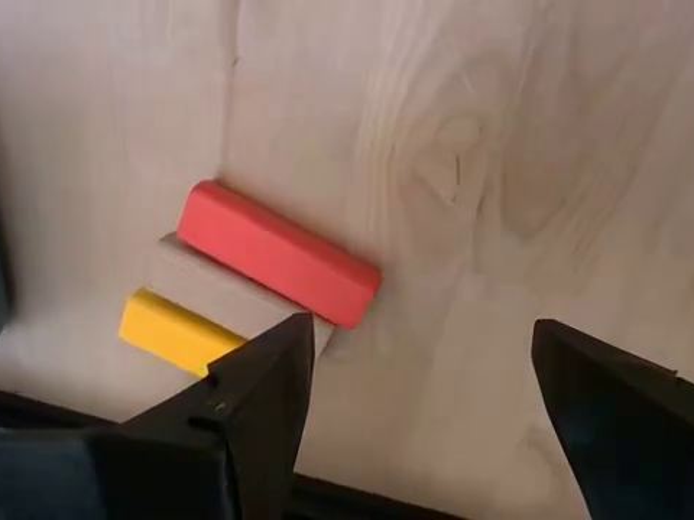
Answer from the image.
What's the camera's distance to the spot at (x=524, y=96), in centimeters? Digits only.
15.2
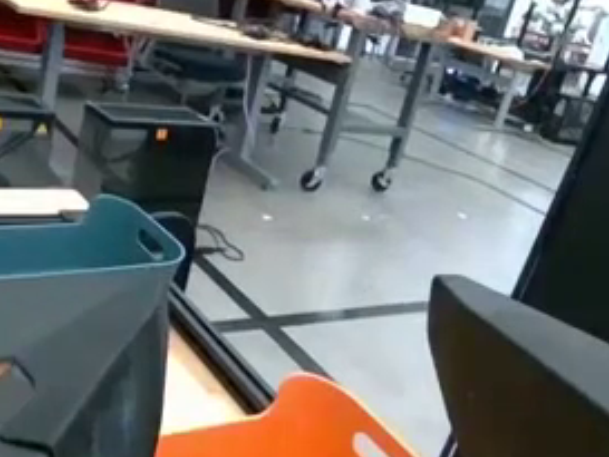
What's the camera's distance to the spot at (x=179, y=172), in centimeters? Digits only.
270.4
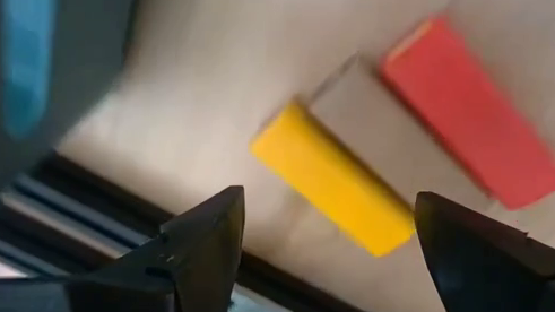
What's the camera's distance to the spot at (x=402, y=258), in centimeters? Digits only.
17.4
